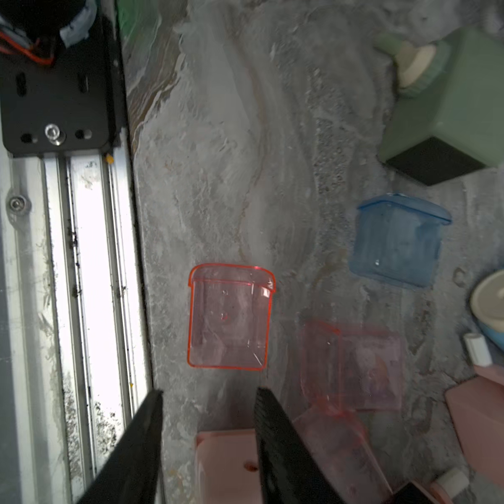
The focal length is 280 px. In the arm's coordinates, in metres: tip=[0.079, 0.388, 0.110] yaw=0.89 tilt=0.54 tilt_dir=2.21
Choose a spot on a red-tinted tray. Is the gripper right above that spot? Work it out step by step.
Red-tinted tray: pixel (230, 316)
Going straight down, the gripper lands at: (192, 332)
Error right in the picture ≈ 0.027 m
Error up in the picture ≈ 0.011 m
Picture right, in the arm's axes = (cos(yaw), sin(yaw)) = (cos(0.89), sin(0.89)) = (0.629, 0.777)
Picture up, in the arm's axes = (-sin(yaw), cos(yaw)) = (-0.777, 0.629)
Move = error right * picture right + error up * picture up = 0.027 * (0.629, 0.777) + 0.011 * (-0.777, 0.629) = (0.008, 0.028) m
Goal = tip + move = (0.079, 0.388) + (0.008, 0.028) = (0.087, 0.416) m
Distance to move = sqrt(0.008^2 + 0.028^2) = 0.029 m
Lined up (within 0.02 m)? 0.029 >= 0.02, so no
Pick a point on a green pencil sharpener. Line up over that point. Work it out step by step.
Green pencil sharpener: pixel (458, 97)
Going straight down, the gripper lands at: (192, 332)
Error right in the picture ≈ 0.159 m
Error up in the picture ≈ 0.143 m
Picture right, in the arm's axes = (cos(yaw), sin(yaw)) = (cos(0.89), sin(0.89)) = (0.629, 0.777)
Picture up, in the arm's axes = (-sin(yaw), cos(yaw)) = (-0.777, 0.629)
Move = error right * picture right + error up * picture up = 0.159 * (0.629, 0.777) + 0.143 * (-0.777, 0.629) = (-0.011, 0.213) m
Goal = tip + move = (0.079, 0.388) + (-0.011, 0.213) = (0.068, 0.601) m
Distance to move = sqrt((-0.011)^2 + 0.213^2) = 0.213 m
Lined up to begin with (within 0.02 m)? 0.213 >= 0.02, so no
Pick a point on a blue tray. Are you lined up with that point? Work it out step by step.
Blue tray: pixel (398, 239)
Going straight down, the gripper lands at: (192, 332)
Error right in the picture ≈ 0.142 m
Error up in the picture ≈ 0.063 m
Picture right, in the arm's axes = (cos(yaw), sin(yaw)) = (cos(0.89), sin(0.89)) = (0.629, 0.777)
Picture up, in the arm's axes = (-sin(yaw), cos(yaw)) = (-0.777, 0.629)
Move = error right * picture right + error up * picture up = 0.142 * (0.629, 0.777) + 0.063 * (-0.777, 0.629) = (0.040, 0.150) m
Goal = tip + move = (0.079, 0.388) + (0.040, 0.150) = (0.119, 0.538) m
Distance to move = sqrt(0.040^2 + 0.150^2) = 0.155 m
Lined up (within 0.02 m)? 0.155 >= 0.02, so no
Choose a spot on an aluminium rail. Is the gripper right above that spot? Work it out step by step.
Aluminium rail: pixel (83, 261)
Going straight down, the gripper lands at: (192, 332)
Error right in the picture ≈ -0.075 m
Error up in the picture ≈ 0.046 m
Picture right, in the arm's axes = (cos(yaw), sin(yaw)) = (cos(0.89), sin(0.89)) = (0.629, 0.777)
Picture up, in the arm's axes = (-sin(yaw), cos(yaw)) = (-0.777, 0.629)
Move = error right * picture right + error up * picture up = -0.075 * (0.629, 0.777) + 0.046 * (-0.777, 0.629) = (-0.083, -0.029) m
Goal = tip + move = (0.079, 0.388) + (-0.083, -0.029) = (-0.004, 0.359) m
Distance to move = sqrt((-0.083)^2 + (-0.029)^2) = 0.088 m
Lined up (within 0.02 m)? 0.088 >= 0.02, so no
